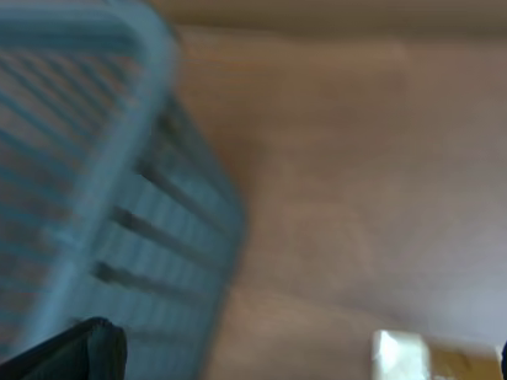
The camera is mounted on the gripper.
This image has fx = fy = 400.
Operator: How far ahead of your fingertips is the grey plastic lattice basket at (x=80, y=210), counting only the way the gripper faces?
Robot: 0.119 metres
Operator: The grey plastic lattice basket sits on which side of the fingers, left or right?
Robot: Left
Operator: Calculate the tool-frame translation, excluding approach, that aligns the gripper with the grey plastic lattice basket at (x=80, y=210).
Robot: Left: 0.123 metres, down: 0.027 metres
